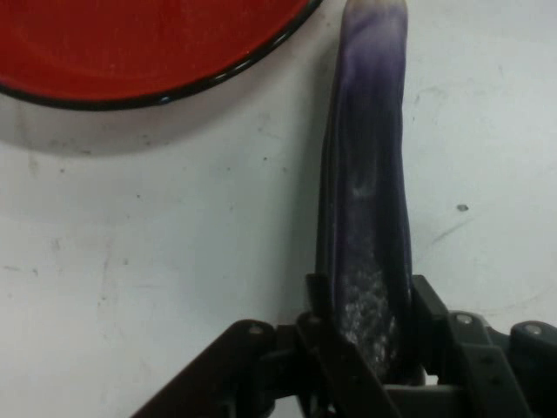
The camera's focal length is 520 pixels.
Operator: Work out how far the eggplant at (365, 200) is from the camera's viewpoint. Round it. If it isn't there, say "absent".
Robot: 19 centimeters
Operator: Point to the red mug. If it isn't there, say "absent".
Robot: absent
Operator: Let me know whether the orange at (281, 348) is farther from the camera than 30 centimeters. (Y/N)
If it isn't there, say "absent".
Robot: absent
